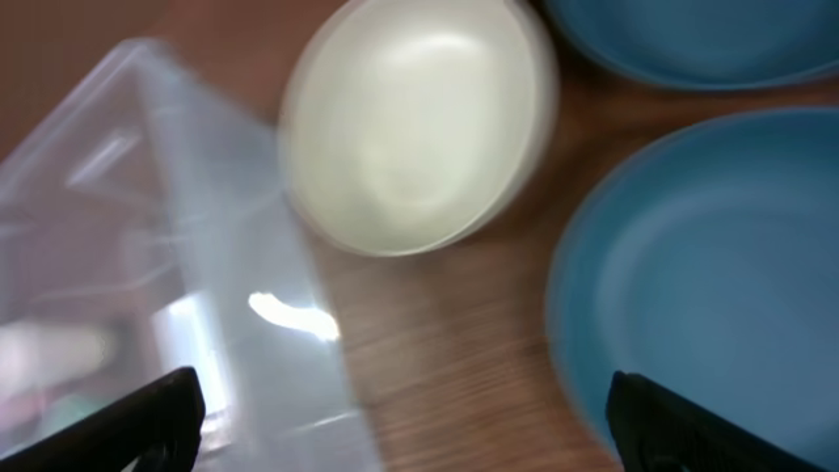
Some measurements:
[INFO] the dark blue bowl near <700, 45> horizontal side vs hand: right
[INFO] TCP vertical move in camera frame for the dark blue bowl near <700, 45>: up
[INFO] TCP advance needed to reach the dark blue bowl near <700, 45> (millimeters): 214
